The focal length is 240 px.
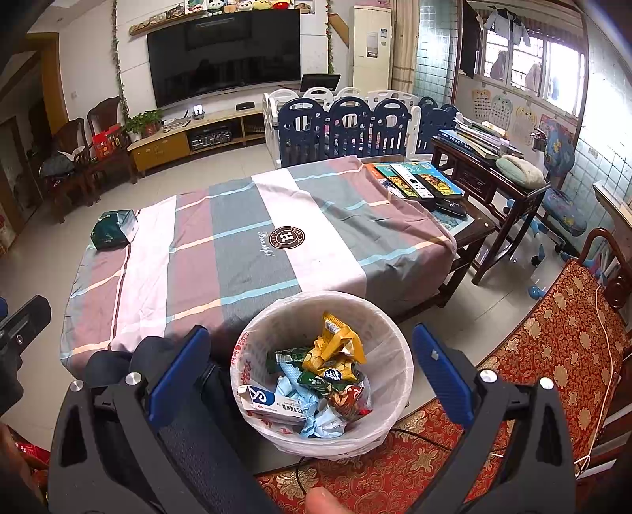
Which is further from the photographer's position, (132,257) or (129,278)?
(132,257)

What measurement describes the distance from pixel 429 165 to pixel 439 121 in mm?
1525

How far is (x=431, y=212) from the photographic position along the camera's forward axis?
65.2 cm

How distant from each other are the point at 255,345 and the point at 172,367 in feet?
1.132

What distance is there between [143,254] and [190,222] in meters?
0.165

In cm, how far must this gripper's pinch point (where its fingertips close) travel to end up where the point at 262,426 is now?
25.7

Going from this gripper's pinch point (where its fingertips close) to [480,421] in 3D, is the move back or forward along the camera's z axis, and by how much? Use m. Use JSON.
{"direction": "back", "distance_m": 0.084}

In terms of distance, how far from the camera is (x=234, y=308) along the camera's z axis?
42.8cm

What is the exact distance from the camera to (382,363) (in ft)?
1.284

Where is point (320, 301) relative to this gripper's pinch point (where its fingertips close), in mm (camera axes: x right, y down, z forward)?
(13, 45, 308)

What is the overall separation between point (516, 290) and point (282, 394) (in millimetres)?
1317

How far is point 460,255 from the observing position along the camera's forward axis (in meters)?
0.755

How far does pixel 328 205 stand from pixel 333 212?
2.7 cm

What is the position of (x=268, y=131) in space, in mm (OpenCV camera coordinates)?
(-410, -1137, 1987)

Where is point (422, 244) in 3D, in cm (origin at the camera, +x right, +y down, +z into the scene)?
(26.2, -2.8, 54.0)

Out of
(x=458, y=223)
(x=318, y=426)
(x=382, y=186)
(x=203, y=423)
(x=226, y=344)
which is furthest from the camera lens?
(x=382, y=186)

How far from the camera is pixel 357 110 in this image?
1595 mm

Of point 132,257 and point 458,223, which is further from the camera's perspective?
point 458,223

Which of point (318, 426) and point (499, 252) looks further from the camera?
point (499, 252)

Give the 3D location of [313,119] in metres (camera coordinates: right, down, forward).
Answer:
(0.001, -0.990, 1.568)

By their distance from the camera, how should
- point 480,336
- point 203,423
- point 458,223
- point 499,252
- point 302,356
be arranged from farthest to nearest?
point 499,252
point 480,336
point 458,223
point 302,356
point 203,423

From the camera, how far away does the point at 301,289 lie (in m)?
0.460

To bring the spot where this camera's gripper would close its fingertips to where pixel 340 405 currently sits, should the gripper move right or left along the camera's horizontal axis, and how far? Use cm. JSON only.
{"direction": "right", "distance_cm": 4.4}

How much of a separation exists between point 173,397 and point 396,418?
0.322 metres

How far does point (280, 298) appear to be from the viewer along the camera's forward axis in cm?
43.1

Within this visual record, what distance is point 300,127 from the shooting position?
160.0cm

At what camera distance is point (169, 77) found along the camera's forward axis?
172.6 centimetres
